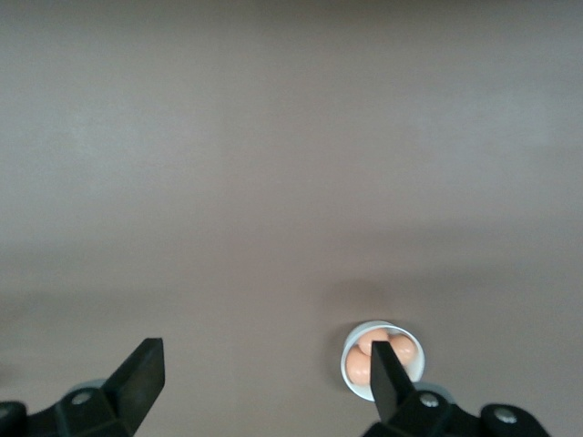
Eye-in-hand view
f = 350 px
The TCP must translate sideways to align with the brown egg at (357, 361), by 10.6 cm right.
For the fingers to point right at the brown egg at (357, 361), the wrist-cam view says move down.
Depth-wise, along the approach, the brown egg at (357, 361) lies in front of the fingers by 32.4 cm.
